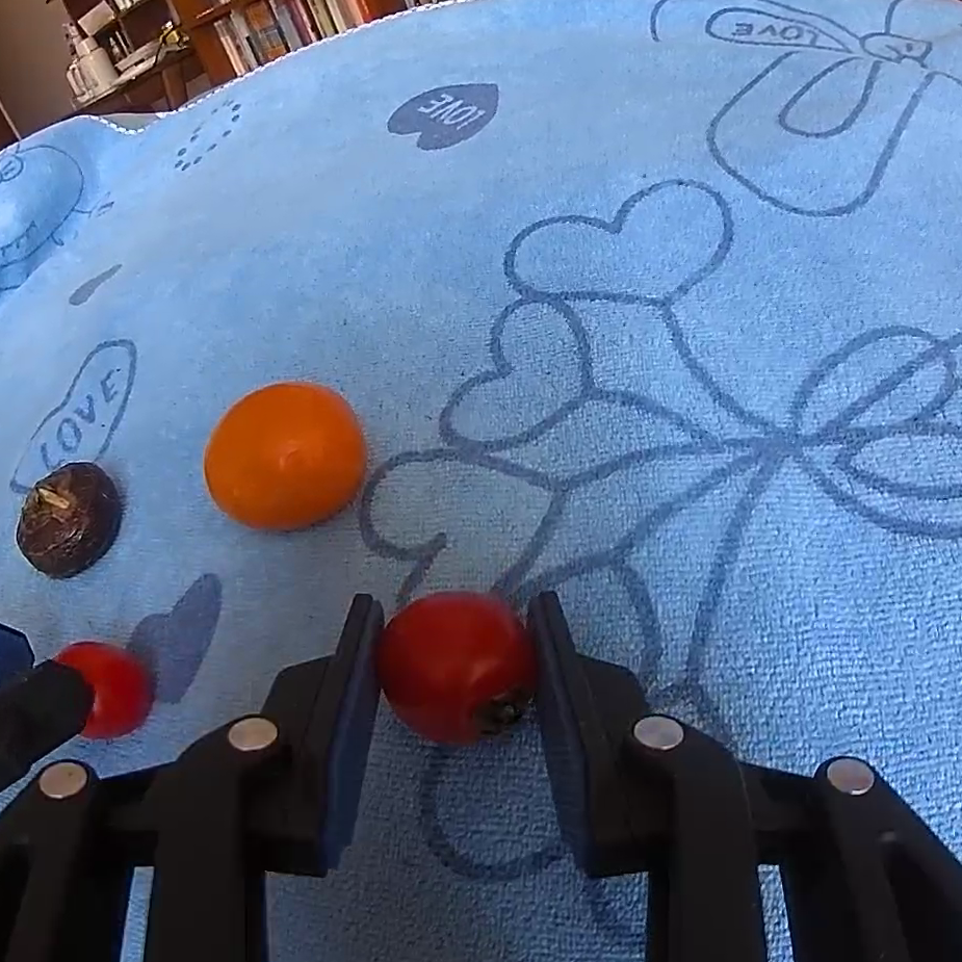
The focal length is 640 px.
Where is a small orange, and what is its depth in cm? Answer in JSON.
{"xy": [284, 464], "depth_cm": 14.6}
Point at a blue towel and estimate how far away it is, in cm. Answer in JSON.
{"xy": [758, 318], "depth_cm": 15.8}
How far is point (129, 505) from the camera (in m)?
0.191
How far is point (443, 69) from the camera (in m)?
0.339
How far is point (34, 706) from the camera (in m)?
0.107
